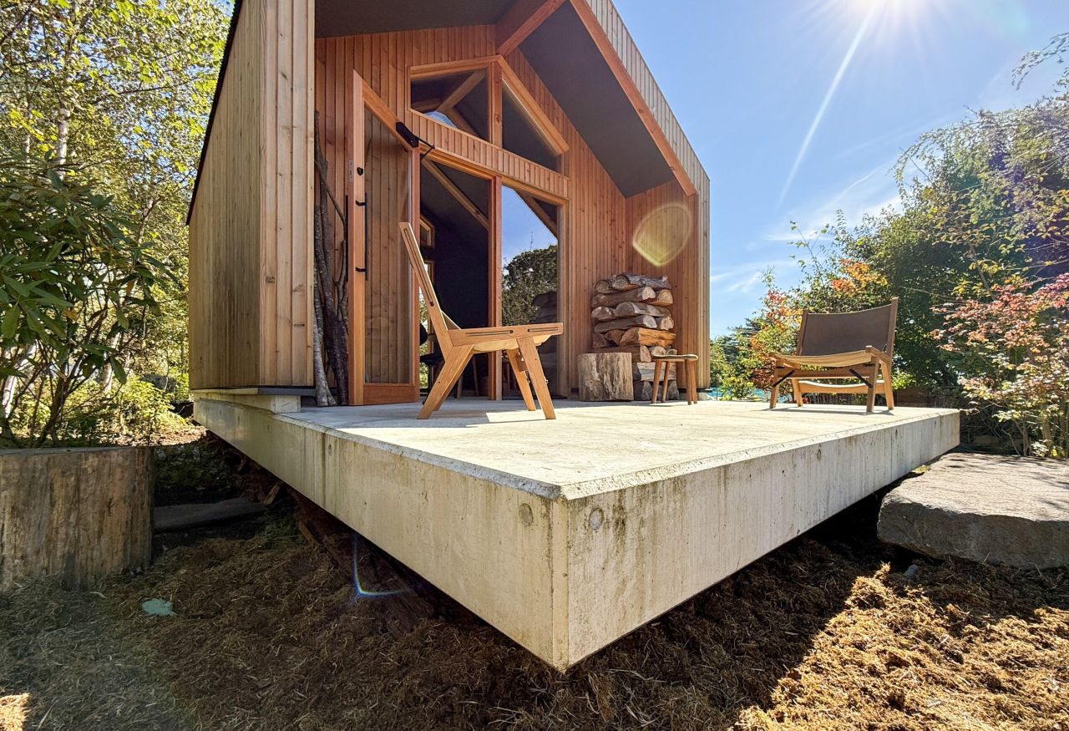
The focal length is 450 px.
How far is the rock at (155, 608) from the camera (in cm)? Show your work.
Edge pixels: (141, 606), (173, 607)
Real size ≈ 11.9 cm
Size in pixels = √((173 - 141)² + (607 - 606)²) = 32 px
Depth = focal length · real size / size in pixels = 450 · 11.9 / 32 = 167.3 cm
